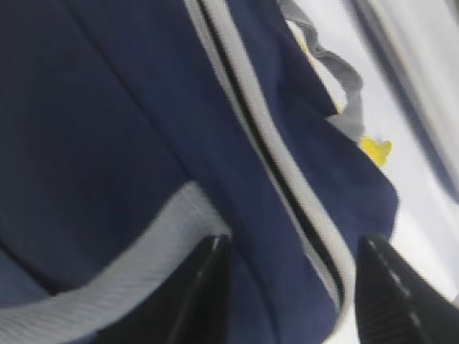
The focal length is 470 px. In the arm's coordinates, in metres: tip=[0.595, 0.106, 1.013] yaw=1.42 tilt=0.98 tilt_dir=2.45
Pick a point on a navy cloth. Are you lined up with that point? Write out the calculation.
Navy cloth: pixel (105, 110)
Where the gripper would land if it went straight down: (81, 323)
Gap right in the image ≈ -0.044 m, ignoring height (the point only appears right of the landing spot because of the viewpoint)
Gap up in the image ≈ 0.051 m
Image right, in the arm's axes = (cos(yaw), sin(yaw)) = (cos(1.42), sin(1.42)) = (0.150, 0.989)
Image up, in the arm's axes = (-sin(yaw), cos(yaw)) = (-0.989, 0.150)
Move = gap right × image right + gap up × image up = -0.044 × (0.150, 0.989) + 0.051 × (-0.989, 0.150) = (-0.057, -0.036) m
Target = tip + move = (0.595, 0.106) + (-0.057, -0.036) = (0.538, 0.070) m
Length of the move = √((-0.057)² + (-0.036)²) = 0.067 m
Lined up (within 0.02 m)? 0.067 ≥ 0.02, so no
